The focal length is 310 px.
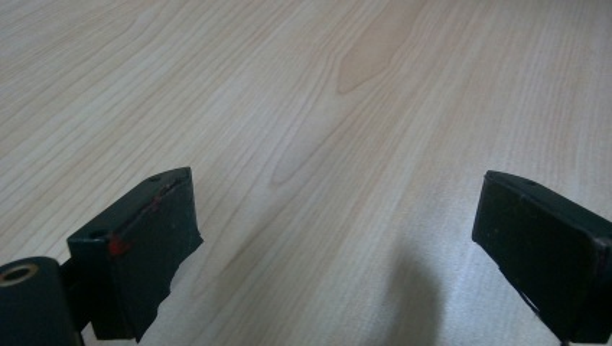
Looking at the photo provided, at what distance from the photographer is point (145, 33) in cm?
17.6

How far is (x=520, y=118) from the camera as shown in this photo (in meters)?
0.15

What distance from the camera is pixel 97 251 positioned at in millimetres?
58

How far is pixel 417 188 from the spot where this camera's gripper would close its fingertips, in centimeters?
3.9

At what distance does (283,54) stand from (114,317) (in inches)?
5.63

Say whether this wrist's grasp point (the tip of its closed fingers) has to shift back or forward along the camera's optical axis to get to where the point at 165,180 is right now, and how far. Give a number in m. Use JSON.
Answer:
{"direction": "back", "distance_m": 0.030}

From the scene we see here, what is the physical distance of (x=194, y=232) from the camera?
93 millimetres

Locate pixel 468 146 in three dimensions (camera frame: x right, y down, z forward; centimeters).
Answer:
(7.2, -1.2, 13.8)

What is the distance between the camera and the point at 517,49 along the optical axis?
169 millimetres

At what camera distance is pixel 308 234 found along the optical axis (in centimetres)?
11.8

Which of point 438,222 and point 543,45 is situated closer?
point 438,222

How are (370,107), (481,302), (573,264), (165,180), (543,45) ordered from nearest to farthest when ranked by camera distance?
(573,264), (165,180), (481,302), (370,107), (543,45)

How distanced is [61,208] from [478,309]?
0.16 metres

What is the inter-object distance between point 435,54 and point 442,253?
0.11m

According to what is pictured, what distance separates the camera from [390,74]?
0.16m

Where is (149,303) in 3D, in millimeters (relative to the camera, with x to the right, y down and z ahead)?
(-36, 30, 72)

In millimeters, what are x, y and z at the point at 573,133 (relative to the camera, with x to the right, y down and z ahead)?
(122, -18, 141)

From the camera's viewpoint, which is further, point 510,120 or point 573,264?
point 510,120

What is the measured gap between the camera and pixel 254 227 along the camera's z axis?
120 millimetres

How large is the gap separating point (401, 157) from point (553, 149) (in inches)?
2.68

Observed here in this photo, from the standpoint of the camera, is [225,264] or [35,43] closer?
[225,264]

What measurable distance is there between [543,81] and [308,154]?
0.13 m

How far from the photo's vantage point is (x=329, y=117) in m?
0.15

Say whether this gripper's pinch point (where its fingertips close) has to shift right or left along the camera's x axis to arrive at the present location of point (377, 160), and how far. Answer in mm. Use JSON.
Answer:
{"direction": "right", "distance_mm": 21}

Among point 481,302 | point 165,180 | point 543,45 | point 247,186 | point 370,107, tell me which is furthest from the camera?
point 543,45

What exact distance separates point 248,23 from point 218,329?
0.16 m

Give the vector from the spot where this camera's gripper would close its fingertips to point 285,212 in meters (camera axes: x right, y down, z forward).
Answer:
(-0.018, 0.008, 0.009)
